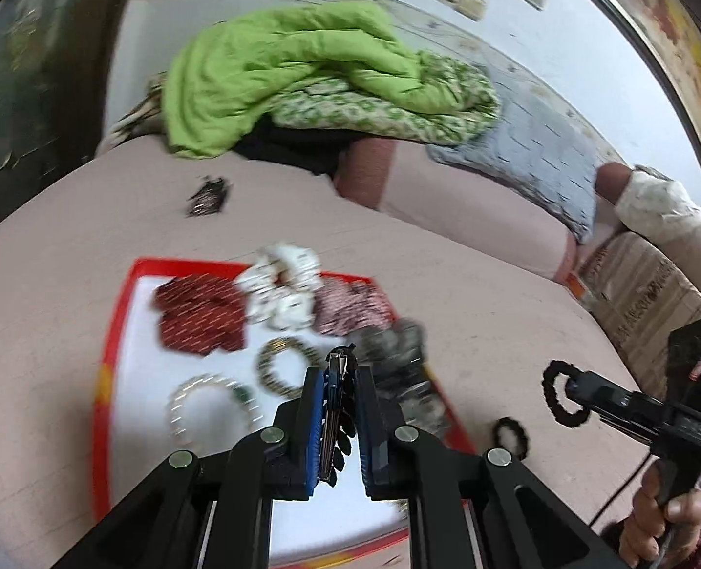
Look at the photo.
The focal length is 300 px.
Input: Find the depth of the red-rimmed tray at pixel (113, 343).
[a] 16.8 centimeters
[b] 28.3 centimeters
Output: [a]
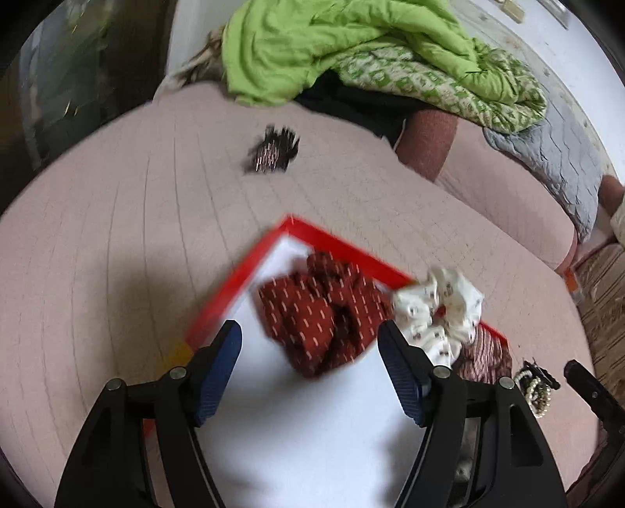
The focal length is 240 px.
Input: Find the depth of the dark red dotted scrunchie at pixel (316, 312).
[a] 14.1 centimeters
[b] 7.2 centimeters
Output: [a]
